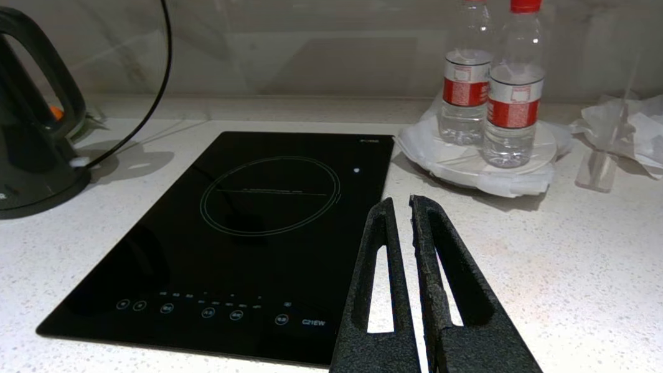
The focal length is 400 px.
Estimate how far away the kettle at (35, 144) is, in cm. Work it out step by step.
Real size ≈ 24.6 cm
Edges: (35, 22), (35, 213)
Size in pixels = 213 − 22 = 191 px
Distance = focal length × real size ÷ size in pixels = 400 × 24.6 ÷ 191 = 51.5 cm
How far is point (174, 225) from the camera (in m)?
0.509
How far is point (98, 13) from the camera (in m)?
0.681
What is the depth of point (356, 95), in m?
0.708
